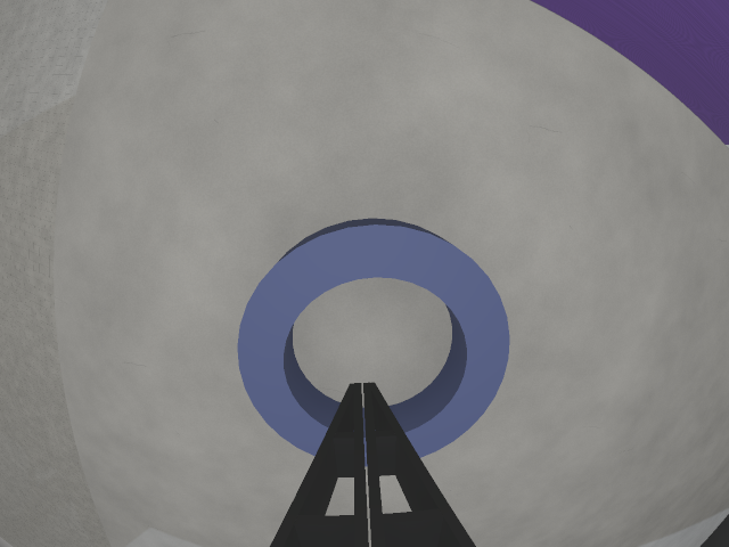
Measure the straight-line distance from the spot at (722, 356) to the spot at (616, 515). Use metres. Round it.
0.18
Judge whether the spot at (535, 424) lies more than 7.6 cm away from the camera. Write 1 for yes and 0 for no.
1
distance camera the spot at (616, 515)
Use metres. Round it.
0.22
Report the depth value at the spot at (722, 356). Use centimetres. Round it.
18
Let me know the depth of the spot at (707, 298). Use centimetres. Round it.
17
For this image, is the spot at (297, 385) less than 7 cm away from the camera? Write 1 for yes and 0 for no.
0
